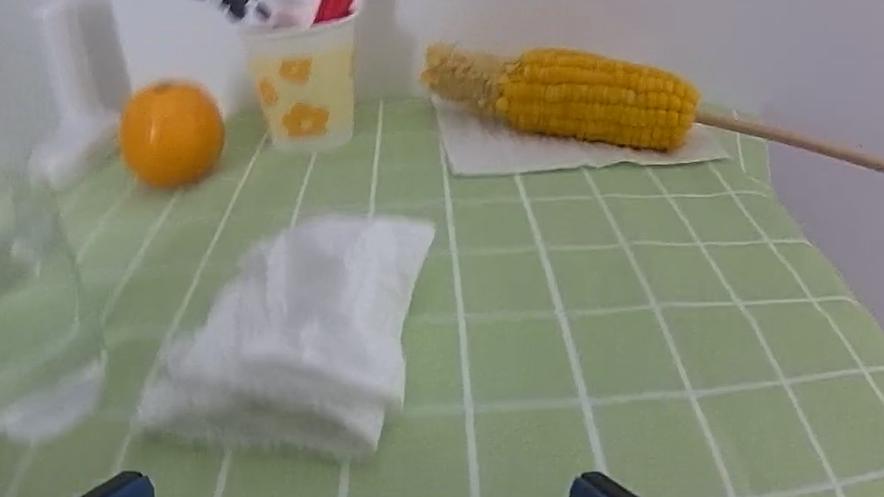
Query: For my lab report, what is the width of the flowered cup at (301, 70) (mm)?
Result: about 54 millimeters
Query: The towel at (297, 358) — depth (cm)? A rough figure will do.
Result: about 19 centimeters
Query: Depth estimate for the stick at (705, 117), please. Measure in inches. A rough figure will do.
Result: about 13 inches
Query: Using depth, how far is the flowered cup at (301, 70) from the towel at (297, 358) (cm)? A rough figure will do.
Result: about 21 centimeters
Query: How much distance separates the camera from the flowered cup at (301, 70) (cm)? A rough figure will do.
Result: about 34 centimeters
